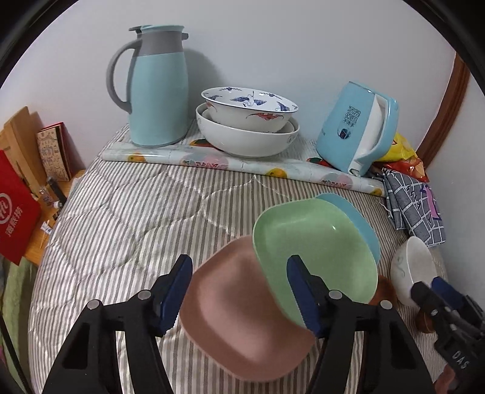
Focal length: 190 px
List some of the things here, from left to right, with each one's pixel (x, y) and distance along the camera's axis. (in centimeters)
1. light blue thermos jug: [156, 104]; 26.2 cm
2. pink plate: [229, 309]; 17.7 cm
3. white bowl: [243, 143]; 27.1 cm
4. white bowl: [250, 109]; 24.2 cm
5. green plate: [332, 249]; 20.3 cm
6. blue electric kettle: [361, 128]; 28.3 cm
7. blue plate: [365, 230]; 24.9 cm
8. brown wooden bowl: [385, 290]; 19.2 cm

